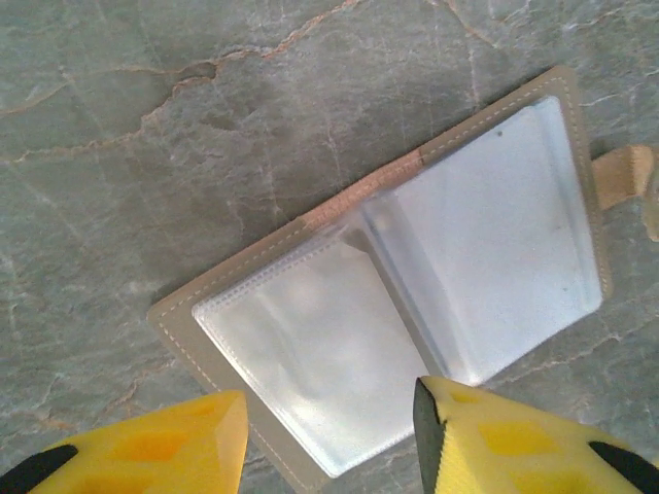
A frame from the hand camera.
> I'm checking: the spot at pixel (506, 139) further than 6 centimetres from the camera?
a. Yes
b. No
a
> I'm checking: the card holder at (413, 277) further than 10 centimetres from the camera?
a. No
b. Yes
b
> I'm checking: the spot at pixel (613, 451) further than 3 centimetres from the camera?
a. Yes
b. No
a
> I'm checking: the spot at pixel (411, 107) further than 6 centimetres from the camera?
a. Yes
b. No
a
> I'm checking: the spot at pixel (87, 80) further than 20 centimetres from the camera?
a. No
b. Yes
a
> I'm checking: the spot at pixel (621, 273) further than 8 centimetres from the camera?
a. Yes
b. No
a
